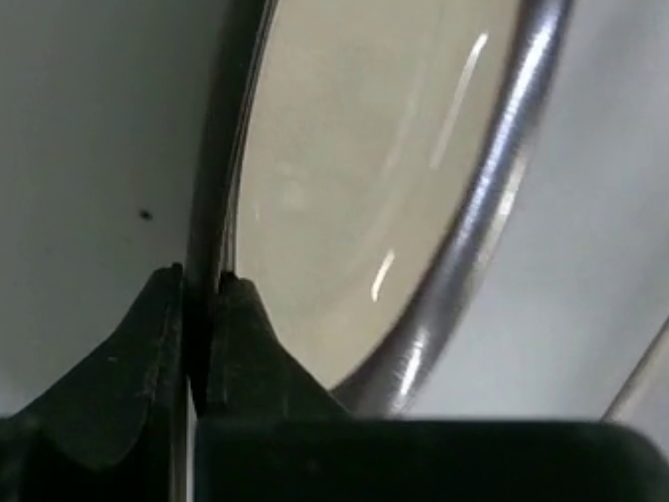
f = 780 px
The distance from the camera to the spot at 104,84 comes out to 17.9 centimetres.
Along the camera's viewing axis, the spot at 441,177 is 27.8 centimetres out.
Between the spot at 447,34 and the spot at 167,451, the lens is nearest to the spot at 167,451.
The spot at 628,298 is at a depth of 49.8 centimetres.
